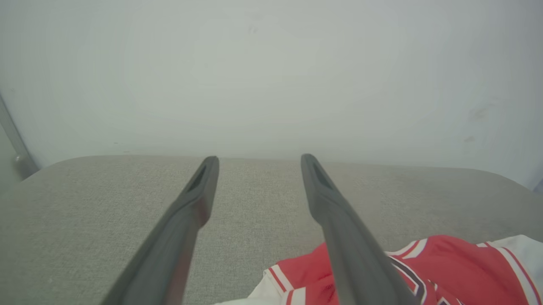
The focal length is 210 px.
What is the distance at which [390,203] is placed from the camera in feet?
1.145

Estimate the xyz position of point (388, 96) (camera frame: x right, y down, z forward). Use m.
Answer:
(0.336, -0.142, 0.579)

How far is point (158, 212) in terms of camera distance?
28.7 cm

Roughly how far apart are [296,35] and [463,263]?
50.7 cm

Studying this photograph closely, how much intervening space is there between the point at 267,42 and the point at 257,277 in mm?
476

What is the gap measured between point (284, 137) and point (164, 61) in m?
0.367

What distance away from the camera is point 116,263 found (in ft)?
0.723

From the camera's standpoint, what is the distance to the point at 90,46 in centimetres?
46.5

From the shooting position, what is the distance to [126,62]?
48.7 centimetres

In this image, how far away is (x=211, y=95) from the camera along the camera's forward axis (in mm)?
540

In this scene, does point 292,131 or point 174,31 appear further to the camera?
point 292,131

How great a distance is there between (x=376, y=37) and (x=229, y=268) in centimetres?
58.4

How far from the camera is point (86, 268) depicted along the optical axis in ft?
0.695

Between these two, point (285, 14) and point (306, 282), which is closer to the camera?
point (306, 282)

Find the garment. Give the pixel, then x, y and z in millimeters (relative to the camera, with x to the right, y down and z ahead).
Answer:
(449, 262), at (198, 129, 217)

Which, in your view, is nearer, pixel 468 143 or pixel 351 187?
pixel 351 187

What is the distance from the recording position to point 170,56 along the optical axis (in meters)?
0.490

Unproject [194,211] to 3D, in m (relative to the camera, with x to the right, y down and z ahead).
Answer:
(-0.027, 0.024, 0.074)
